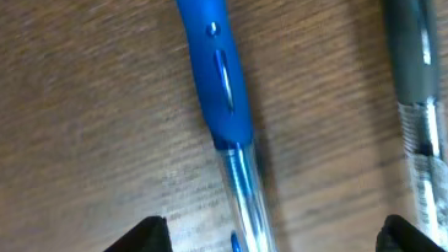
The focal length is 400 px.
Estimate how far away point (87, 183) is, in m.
0.120
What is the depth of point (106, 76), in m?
0.107
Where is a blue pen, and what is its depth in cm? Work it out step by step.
Pixel: (219, 76)
Endpoints: (204, 115), (247, 106)
Size in the image = √((247 − 204)² + (115 − 106)²) = 44 px
Real size ≈ 1.1 cm
Distance from the camera = focal length × real size / size in the image = 400 × 1.1 / 44 = 10.0 cm
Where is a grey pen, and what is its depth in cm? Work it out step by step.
Pixel: (409, 10)
Endpoints: (393, 72), (438, 66)
Size in the image = √((438 − 393)² + (72 − 66)²) = 45 px
Real size ≈ 1.0 cm
Distance from the camera = focal length × real size / size in the image = 400 × 1.0 / 45 = 8.9 cm
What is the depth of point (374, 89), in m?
0.105
